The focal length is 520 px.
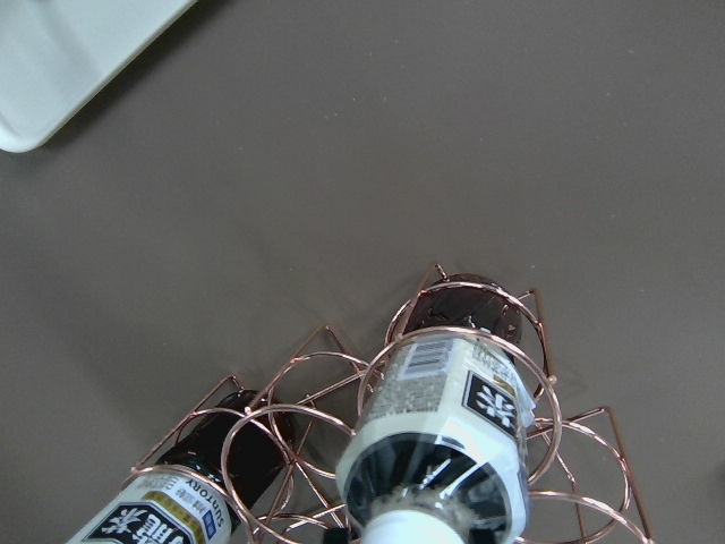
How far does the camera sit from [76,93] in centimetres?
34.3

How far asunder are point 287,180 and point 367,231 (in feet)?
0.20

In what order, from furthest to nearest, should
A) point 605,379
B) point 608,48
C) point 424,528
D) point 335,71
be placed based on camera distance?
point 605,379
point 335,71
point 608,48
point 424,528

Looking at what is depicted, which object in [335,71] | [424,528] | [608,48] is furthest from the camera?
[335,71]

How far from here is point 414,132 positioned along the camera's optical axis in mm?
311

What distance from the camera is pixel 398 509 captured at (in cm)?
14.9

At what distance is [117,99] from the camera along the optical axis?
0.34 metres

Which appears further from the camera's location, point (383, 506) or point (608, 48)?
point (608, 48)

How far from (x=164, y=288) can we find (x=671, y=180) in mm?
332

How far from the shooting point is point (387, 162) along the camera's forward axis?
319 mm

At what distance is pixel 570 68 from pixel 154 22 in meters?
0.24

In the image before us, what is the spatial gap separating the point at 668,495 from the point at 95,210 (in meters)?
0.44

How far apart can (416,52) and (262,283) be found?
17.8cm

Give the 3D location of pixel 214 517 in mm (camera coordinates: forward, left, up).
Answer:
(275, 78, -130)

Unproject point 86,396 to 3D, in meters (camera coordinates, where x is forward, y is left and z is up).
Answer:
(0.422, 0.224, -0.101)

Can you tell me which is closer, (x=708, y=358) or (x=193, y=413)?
(x=708, y=358)

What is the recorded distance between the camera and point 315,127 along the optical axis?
1.054 feet

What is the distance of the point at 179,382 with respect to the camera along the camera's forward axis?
0.40 m

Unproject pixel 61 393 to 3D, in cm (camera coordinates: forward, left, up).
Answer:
(42.7, 24.7, -10.1)

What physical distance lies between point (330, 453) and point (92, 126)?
28.4 cm

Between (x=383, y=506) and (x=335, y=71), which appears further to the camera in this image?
(x=335, y=71)

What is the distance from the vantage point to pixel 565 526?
0.37m

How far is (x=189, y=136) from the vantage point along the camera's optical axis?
1.111ft
